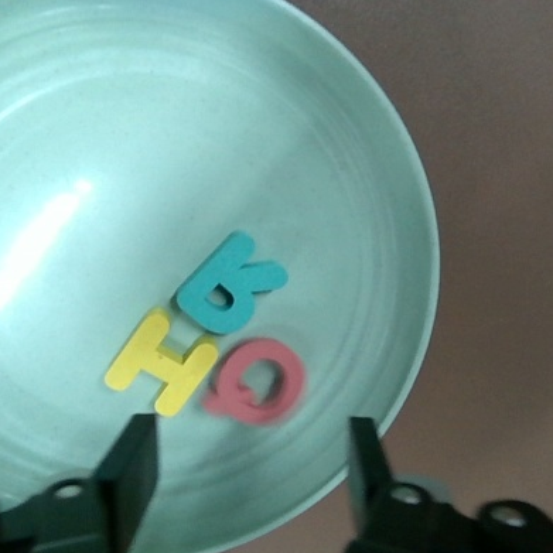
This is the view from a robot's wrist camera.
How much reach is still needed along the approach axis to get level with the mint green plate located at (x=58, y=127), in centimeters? 1.9 centimetres
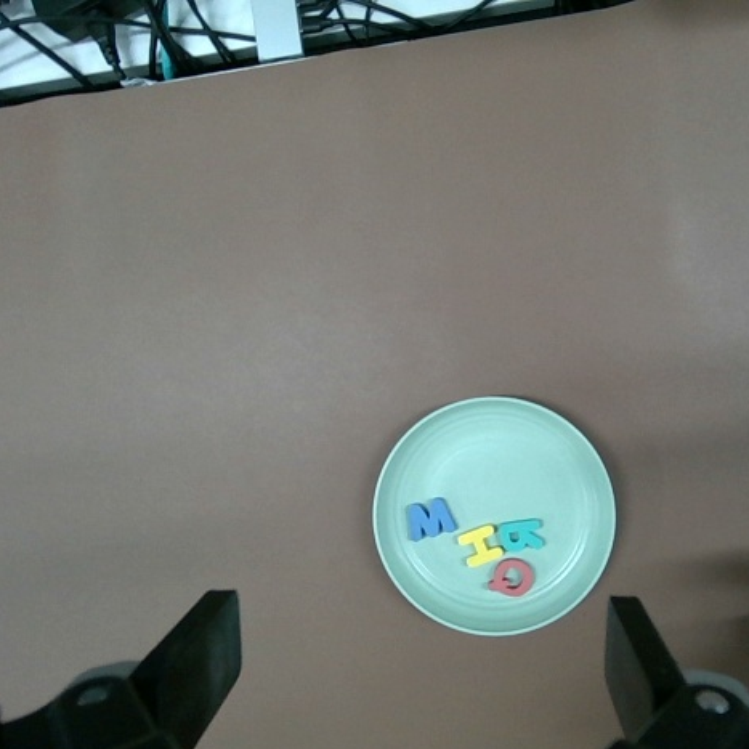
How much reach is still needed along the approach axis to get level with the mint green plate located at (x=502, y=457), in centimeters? 36.4 centimetres
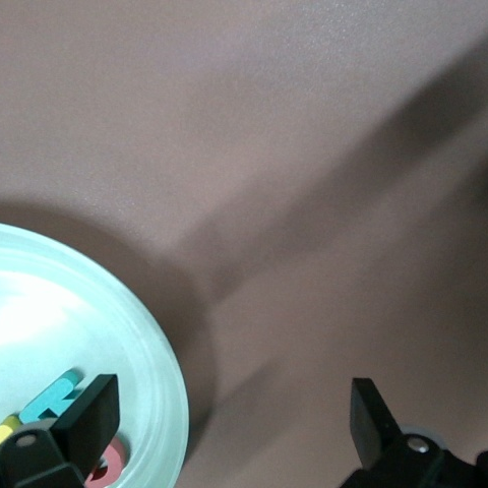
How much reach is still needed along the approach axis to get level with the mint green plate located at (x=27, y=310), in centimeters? 3.9 centimetres
